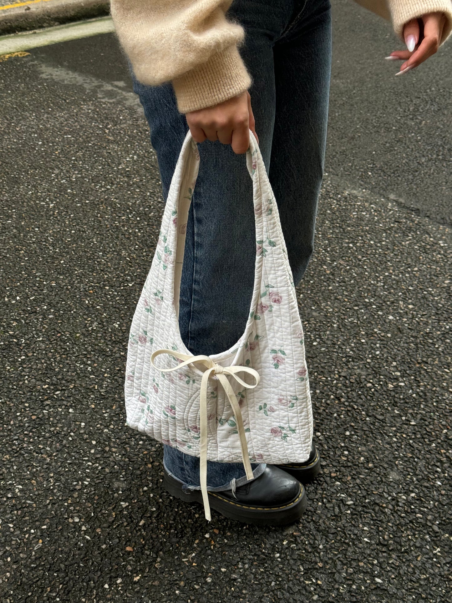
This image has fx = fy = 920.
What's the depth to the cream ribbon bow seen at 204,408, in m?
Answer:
Roughly 1.451 meters.
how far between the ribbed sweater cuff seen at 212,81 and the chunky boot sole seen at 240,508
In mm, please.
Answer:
Roughly 792 millimeters.
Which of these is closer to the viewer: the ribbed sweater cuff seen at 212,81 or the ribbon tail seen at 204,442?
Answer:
The ribbed sweater cuff.
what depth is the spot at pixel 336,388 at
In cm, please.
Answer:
Roughly 200.5 centimeters.
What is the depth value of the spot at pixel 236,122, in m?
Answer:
Roughly 1.266 meters.
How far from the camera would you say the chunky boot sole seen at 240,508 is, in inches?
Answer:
Roughly 65.4 inches.
